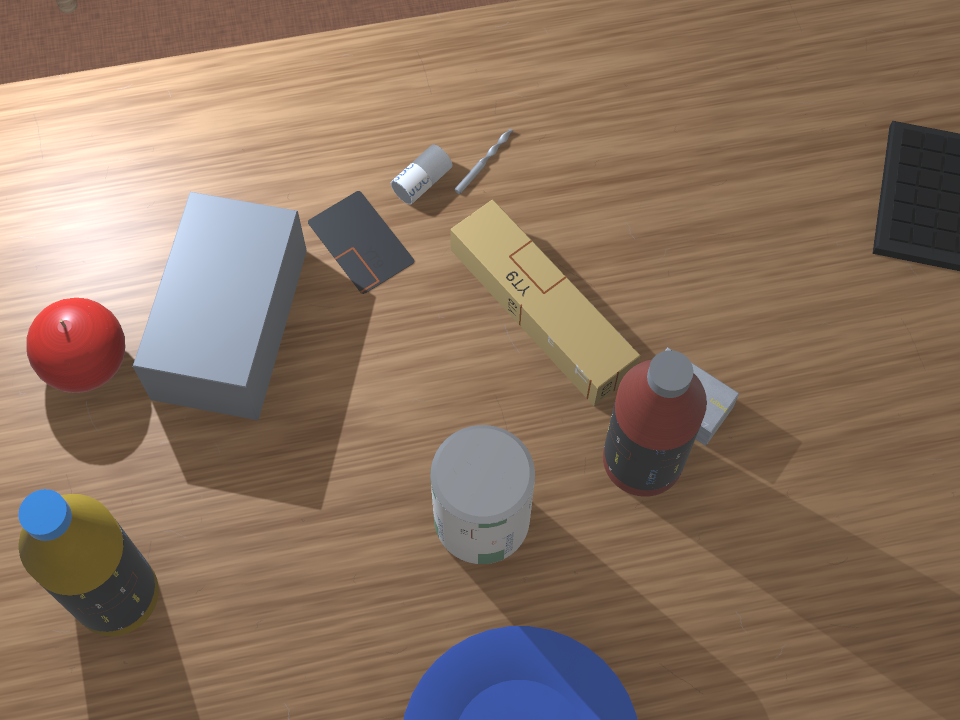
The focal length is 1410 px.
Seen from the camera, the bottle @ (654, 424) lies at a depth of 987 mm.
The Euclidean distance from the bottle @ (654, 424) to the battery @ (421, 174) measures 336 mm.
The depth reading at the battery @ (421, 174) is 1194 mm.
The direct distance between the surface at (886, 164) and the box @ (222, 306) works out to 577 mm.
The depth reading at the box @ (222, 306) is 1094 mm.
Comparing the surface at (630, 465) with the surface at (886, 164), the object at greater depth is the surface at (886, 164).
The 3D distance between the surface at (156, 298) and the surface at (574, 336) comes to 328 mm.
